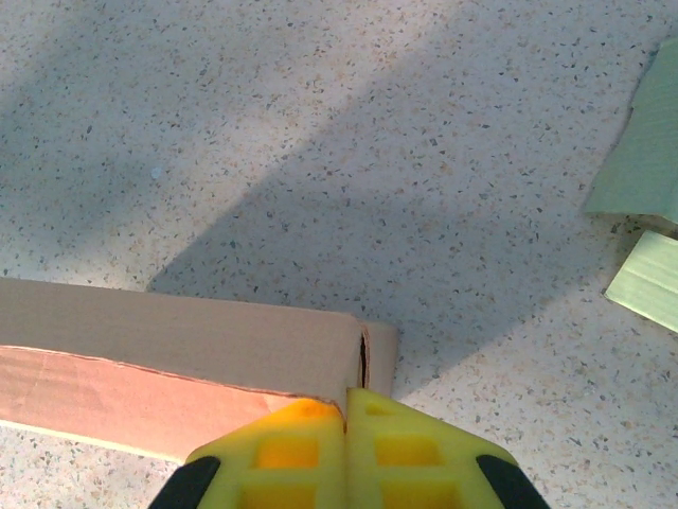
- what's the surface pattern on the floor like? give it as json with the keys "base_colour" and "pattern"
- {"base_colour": "light grey", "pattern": "speckled"}
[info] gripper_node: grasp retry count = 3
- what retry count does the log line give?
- the log gives a grasp retry count of 3.
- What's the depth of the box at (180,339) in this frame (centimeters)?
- Judging by eye, the box at (180,339) is 11.1 centimeters from the camera.
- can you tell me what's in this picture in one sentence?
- a yellow gripper is at the edge of a brown cardboard box on a speckled floor, with some green pieces off to the right.
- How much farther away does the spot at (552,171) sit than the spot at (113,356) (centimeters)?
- Seen from the camera, the spot at (552,171) lies further off than the spot at (113,356) by about 10.3 centimeters.
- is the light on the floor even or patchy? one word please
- patchy
